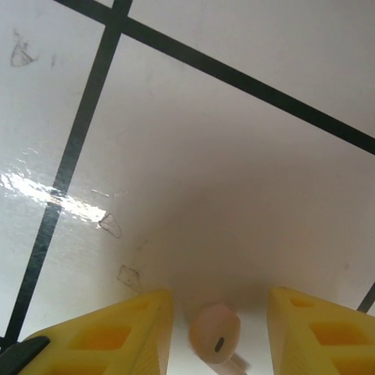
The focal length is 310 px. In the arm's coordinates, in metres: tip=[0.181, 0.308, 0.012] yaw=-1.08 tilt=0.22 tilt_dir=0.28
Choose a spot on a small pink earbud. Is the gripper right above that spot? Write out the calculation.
Small pink earbud: pixel (215, 335)
Where the gripper would land: (219, 304)
Error right in the picture ≈ -0.002 m
Error up in the picture ≈ -0.006 m
Picture right, in the arm's axes = (cos(yaw), sin(yaw)) = (cos(-1.08), sin(-1.08)) = (0.471, -0.882)
Picture up, in the arm's axes = (-sin(yaw), cos(yaw)) = (0.882, 0.471)
Move = error right × picture right + error up × picture up = -0.002 × (0.471, -0.882) + (-0.006) × (0.882, 0.471) = (-0.006, -0.001) m
Goal = tip + move = (0.181, 0.308) + (-0.006, -0.001) = (0.175, 0.307) m
Length of the move = √((-0.006)² + (-0.001)²) = 0.006 m
Lined up (within 0.02 m)? 0.006 < 0.02, so yes
